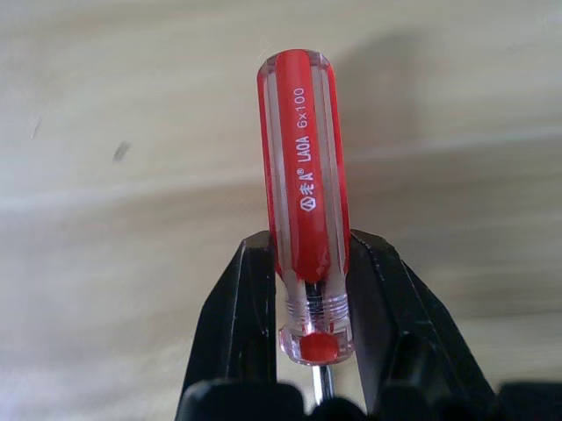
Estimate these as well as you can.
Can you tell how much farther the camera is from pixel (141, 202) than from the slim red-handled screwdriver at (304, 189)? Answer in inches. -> approximately 1.5 inches
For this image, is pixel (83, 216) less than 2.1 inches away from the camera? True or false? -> false
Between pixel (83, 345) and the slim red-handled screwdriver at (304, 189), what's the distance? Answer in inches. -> approximately 4.2 inches
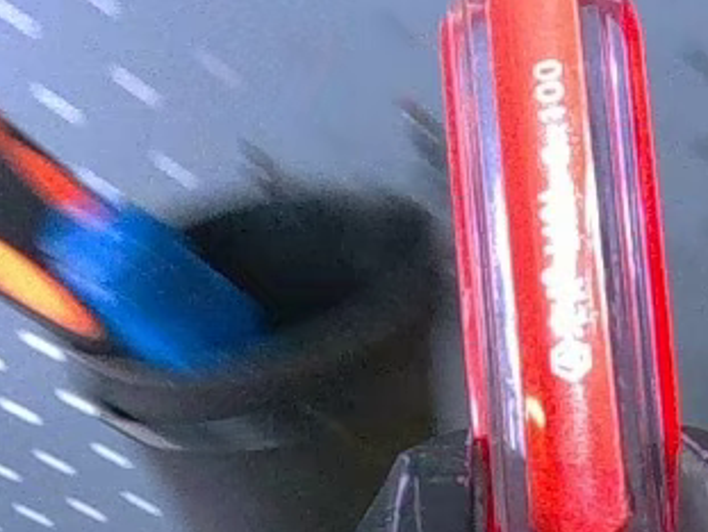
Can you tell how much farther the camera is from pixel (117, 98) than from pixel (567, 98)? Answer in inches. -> approximately 7.4 inches
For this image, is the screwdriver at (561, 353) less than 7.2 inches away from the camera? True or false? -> true
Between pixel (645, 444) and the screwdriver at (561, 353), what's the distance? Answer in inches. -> approximately 0.5 inches
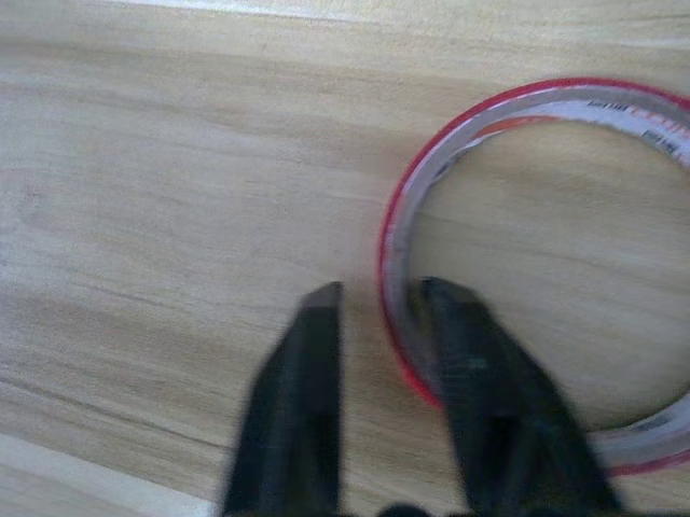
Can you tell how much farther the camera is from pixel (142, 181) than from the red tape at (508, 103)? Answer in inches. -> approximately 0.9 inches
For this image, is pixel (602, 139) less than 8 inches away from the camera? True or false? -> true
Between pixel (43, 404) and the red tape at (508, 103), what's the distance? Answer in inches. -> approximately 6.4 inches
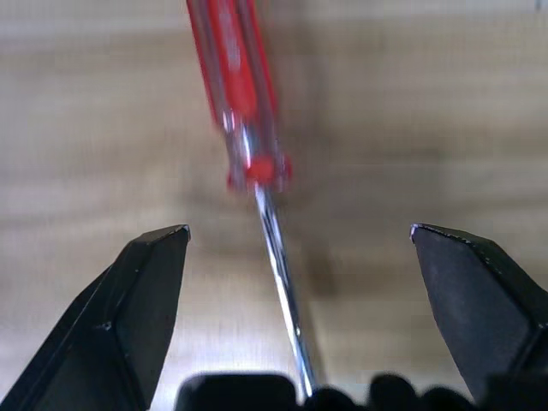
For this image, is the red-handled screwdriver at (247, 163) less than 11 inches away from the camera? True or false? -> true
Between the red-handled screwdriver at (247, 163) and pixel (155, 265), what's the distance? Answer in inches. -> approximately 2.0 inches
